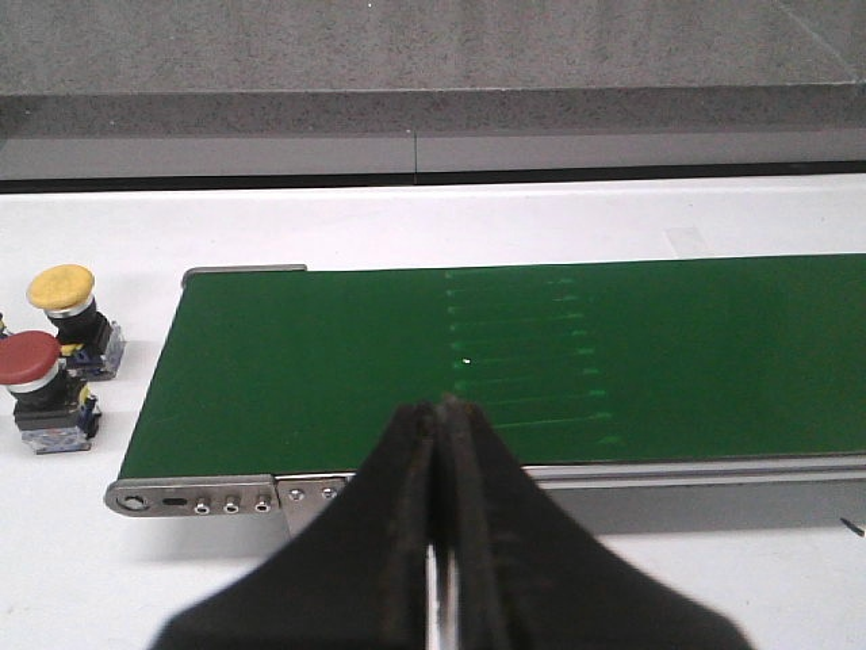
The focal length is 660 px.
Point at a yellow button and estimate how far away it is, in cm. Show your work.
Position in the image: (61, 287)
Endpoints: (29, 287), (91, 287)
Apparent size = 91 − 29 = 62 px
Physical size ≈ 3.7 cm
Distance = focal length × physical size / apparent size = 660 × 3.7 / 62 = 39.4 cm
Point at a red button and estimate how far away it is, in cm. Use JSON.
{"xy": [29, 352], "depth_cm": 37.0}
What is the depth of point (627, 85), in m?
0.560
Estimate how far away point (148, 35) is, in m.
0.632
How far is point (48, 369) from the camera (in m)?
0.369
